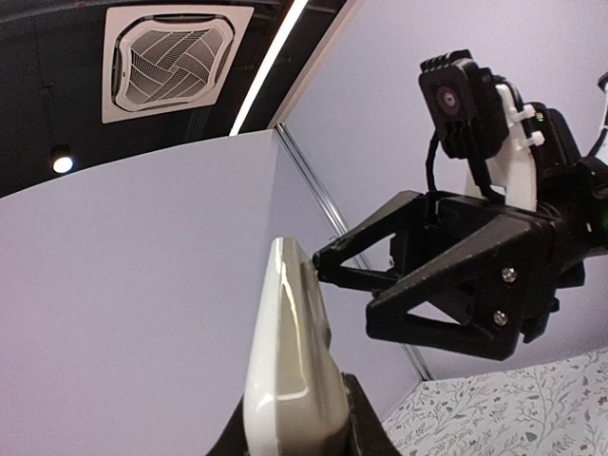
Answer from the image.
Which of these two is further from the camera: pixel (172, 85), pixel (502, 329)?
pixel (172, 85)
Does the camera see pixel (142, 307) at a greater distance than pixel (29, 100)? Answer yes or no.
no
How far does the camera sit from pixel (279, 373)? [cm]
approximately 6.1 centimeters
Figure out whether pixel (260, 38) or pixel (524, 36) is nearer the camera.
pixel (524, 36)
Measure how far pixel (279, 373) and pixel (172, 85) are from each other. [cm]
approximately 238.9 centimeters
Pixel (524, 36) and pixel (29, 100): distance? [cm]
approximately 244.7 centimeters
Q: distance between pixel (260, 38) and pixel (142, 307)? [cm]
approximately 220.5 centimeters
